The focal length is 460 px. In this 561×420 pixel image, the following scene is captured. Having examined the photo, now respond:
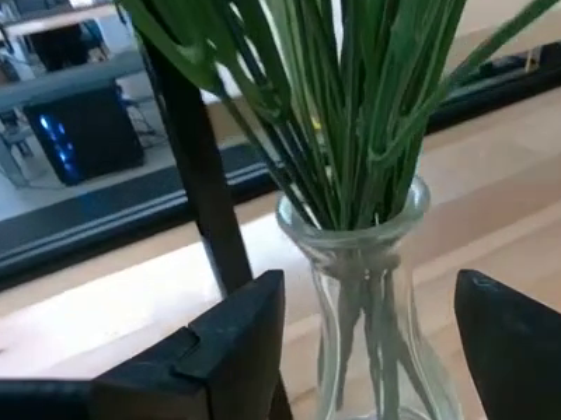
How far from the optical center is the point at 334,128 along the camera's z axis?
89 millimetres

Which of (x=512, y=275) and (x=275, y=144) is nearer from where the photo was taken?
(x=275, y=144)

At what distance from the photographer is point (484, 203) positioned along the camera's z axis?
0.311 meters

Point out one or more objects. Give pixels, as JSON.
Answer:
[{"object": "clear glass vase", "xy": [362, 326]}]

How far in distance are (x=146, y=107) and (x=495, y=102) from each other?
9.657 feet

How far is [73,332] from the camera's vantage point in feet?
0.943

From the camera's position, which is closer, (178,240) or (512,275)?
(512,275)

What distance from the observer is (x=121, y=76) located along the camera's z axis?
2.757 m

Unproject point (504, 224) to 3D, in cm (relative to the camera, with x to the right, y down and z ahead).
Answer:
(14.7, 1.0, 28.7)

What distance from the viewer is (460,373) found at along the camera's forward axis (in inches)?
8.05

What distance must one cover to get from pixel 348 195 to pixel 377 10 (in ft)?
0.116

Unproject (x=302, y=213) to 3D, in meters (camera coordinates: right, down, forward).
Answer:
(0.005, 0.001, 0.103)

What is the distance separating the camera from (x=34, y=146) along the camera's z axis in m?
3.166

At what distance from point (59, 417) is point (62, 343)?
0.903 feet

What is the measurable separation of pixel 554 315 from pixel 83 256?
1.113 ft

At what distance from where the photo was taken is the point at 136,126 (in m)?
2.961

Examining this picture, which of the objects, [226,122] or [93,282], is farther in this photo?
[93,282]

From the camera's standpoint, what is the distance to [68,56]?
9.415 ft
